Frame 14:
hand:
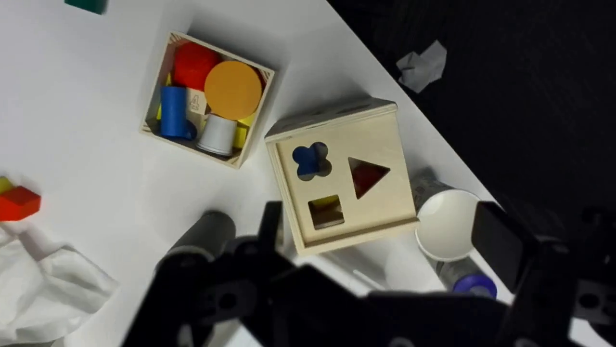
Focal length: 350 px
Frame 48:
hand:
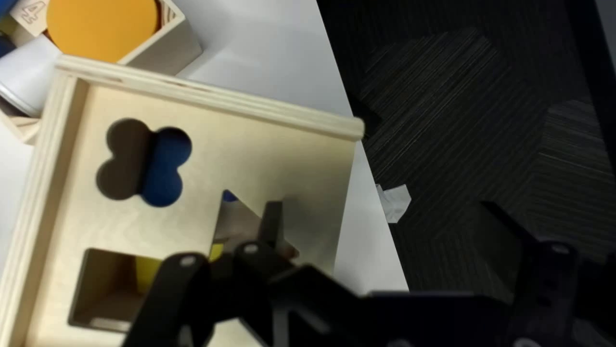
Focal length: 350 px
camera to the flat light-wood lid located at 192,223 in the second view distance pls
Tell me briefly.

159 mm or so.

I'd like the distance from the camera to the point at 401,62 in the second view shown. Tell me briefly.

Approximately 1115 mm.

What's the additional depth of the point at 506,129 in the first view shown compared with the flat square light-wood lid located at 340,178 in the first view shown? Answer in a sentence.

The point at 506,129 in the first view shown is farther by 877 mm.

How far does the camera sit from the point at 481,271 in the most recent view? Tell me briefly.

1114 mm, roughly.

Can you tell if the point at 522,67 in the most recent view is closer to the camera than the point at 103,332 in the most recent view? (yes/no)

No.

